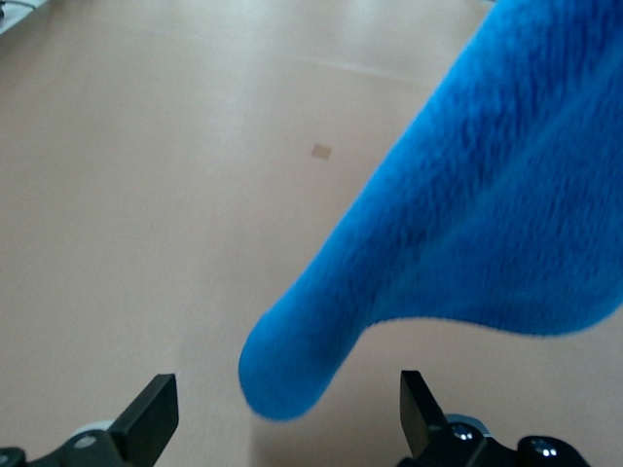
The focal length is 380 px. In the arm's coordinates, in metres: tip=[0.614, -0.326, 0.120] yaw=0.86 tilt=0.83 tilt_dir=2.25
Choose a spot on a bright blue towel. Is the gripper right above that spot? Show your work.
Bright blue towel: at (485, 223)
Spot straight below the gripper: (290, 380)
Gap right in the image ~ 0.061 m
Gap up in the image ~ 0.034 m
Image right, in the arm's axes = (cos(yaw), sin(yaw)) = (cos(0.86), sin(0.86)) = (0.652, 0.758)
Image up, in the arm's axes = (-sin(yaw), cos(yaw)) = (-0.758, 0.652)
Move = gap right * image right + gap up * image up = 0.061 * (0.652, 0.758) + 0.034 * (-0.758, 0.652) = (0.014, 0.068) m
Target = tip + move = (0.614, -0.326) + (0.014, 0.068) = (0.628, -0.258) m
Length of the move = sqrt(0.014**2 + 0.068**2) = 0.069 m
Lined up (within 0.02 m)? 0.069 >= 0.02, so no
